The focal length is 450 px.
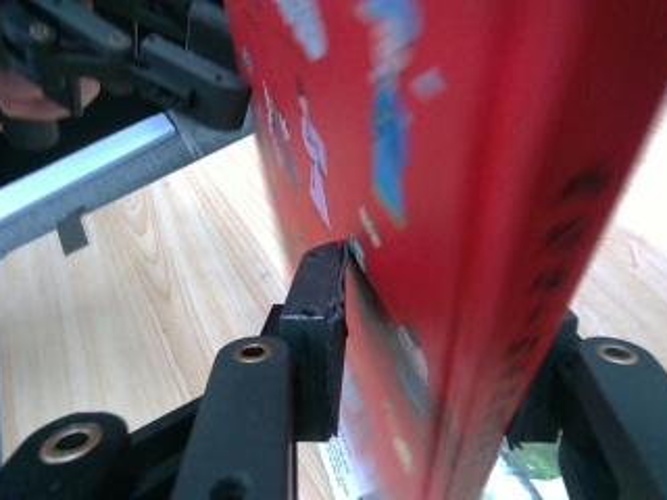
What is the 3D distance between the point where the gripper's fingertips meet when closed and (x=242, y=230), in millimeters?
286

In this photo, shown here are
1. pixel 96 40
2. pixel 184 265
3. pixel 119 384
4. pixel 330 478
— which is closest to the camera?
pixel 96 40

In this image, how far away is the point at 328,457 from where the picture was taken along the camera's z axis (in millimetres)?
258

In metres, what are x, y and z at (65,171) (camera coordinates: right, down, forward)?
(-0.826, -0.242, 1.461)

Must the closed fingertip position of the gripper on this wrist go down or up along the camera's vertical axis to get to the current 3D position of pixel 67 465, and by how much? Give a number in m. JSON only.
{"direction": "down", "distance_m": 0.017}

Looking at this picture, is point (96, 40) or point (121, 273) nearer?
point (96, 40)

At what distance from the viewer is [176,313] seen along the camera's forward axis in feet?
1.123

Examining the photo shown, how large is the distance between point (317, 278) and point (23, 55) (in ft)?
0.489

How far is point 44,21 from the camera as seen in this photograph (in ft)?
0.532

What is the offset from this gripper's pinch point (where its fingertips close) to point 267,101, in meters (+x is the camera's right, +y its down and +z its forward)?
(-0.041, -0.061, 0.049)

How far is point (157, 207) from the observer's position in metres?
0.418

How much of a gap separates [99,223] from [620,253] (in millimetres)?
426

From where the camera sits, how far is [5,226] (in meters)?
1.457

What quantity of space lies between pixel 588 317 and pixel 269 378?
0.887 feet

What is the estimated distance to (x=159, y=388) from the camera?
1.010ft

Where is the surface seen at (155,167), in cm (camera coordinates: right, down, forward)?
(-57.2, -26.6, 150.6)

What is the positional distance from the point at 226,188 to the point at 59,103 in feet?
0.722

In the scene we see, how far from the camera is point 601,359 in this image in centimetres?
6.7

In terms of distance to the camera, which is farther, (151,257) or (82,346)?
(151,257)

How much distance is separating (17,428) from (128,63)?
10.68 inches

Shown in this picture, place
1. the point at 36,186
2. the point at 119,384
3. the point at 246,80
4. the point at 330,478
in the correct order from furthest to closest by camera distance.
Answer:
the point at 36,186, the point at 119,384, the point at 330,478, the point at 246,80

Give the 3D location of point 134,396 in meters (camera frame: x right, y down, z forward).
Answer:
(-0.131, 0.097, 0.308)

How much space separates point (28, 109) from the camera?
214 mm

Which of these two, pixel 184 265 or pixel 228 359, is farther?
pixel 184 265

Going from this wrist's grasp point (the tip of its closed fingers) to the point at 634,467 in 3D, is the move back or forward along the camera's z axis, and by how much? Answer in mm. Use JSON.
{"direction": "back", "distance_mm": 60}

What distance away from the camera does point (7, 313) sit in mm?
378

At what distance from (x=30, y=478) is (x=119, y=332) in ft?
1.033
